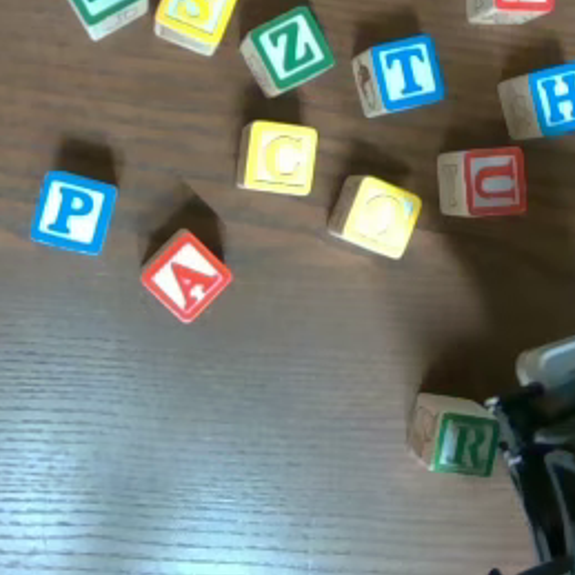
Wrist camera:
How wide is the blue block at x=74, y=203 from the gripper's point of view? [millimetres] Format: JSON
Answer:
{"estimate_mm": 31}
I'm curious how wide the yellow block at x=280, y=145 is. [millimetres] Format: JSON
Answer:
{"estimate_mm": 32}
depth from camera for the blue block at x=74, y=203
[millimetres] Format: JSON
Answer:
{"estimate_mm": 307}
